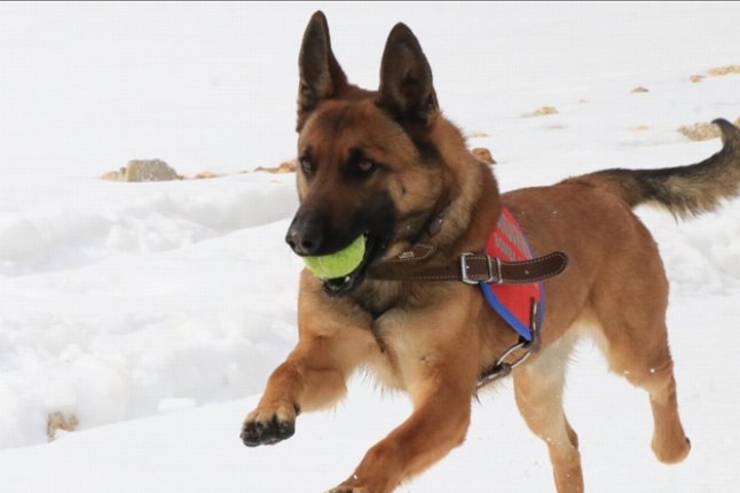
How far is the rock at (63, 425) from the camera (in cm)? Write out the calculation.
Edge pixels: (46, 425), (78, 425)
Physical span ~ 21.9 cm
Span in the image = 78 - 46 = 32 px
Focal length ~ 1080 px
Distance = focal length * physical span / span in the image = 1080 * 21.9 / 32 = 739.1 cm
